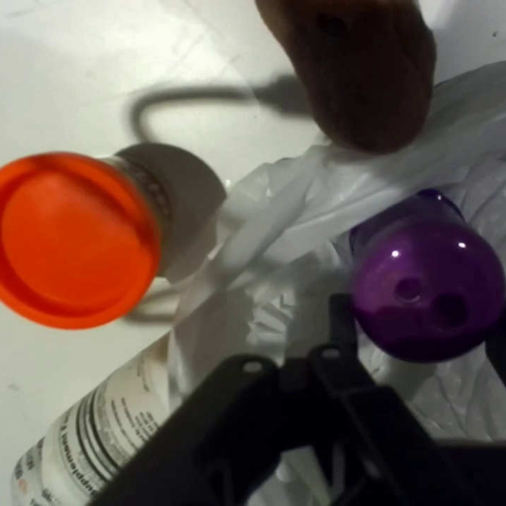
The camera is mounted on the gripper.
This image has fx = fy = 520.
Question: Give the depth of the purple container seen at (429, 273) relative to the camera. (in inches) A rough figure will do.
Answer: 6

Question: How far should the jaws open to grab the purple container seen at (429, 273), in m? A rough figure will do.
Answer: 0.04

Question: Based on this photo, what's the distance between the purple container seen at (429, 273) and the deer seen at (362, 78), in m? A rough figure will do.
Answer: 0.06

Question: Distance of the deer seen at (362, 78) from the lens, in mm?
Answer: 139

